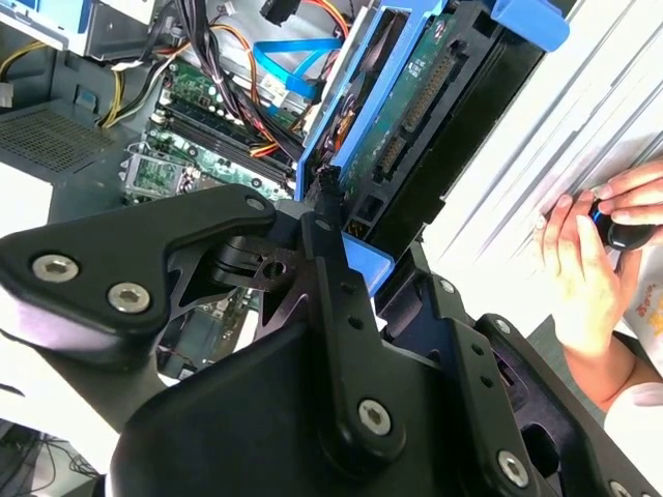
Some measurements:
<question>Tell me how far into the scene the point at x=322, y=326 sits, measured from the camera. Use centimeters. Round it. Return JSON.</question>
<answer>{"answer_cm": 8}</answer>
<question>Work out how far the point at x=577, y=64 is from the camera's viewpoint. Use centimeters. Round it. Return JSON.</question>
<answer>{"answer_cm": 39}</answer>
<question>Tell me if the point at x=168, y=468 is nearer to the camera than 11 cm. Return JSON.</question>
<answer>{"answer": true}</answer>
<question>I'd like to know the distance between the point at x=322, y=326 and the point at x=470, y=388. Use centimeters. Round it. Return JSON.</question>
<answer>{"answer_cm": 3}</answer>
